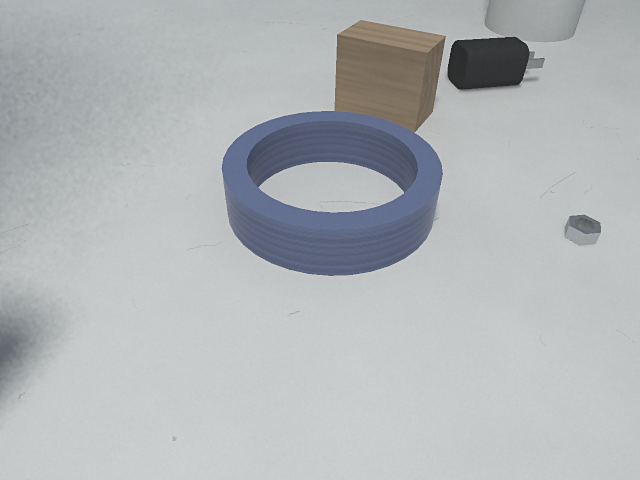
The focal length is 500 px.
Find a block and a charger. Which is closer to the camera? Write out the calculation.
Block: at (388, 72), depth ≈ 28.2 cm
Charger: at (490, 62), depth ≈ 32.6 cm
Compare the depths: 28.2 < 32.6
Answer: block
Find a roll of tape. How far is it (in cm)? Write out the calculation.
Pixel: (331, 232)
Opposite edges: (225, 193), (438, 193)
Span in the image = 438 − 225 = 213 px
Actual span ≈ 8.8 cm
Distance from the camera = focal length × actual span ÷ span in the image = 500 × 8.8 ÷ 213 = 20.7 cm
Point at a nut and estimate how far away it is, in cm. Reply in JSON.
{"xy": [582, 230], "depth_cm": 21.7}
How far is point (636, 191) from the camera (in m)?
0.252
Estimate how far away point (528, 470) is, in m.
0.144
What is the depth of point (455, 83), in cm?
34.3
